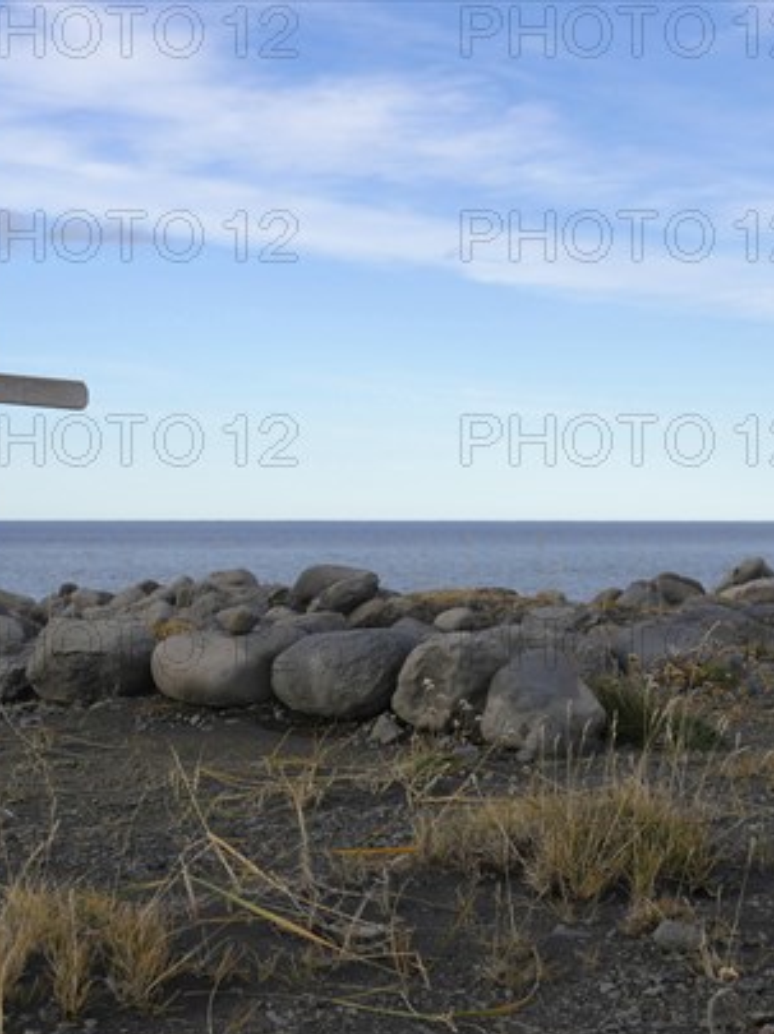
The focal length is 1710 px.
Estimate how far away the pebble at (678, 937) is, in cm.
476.6
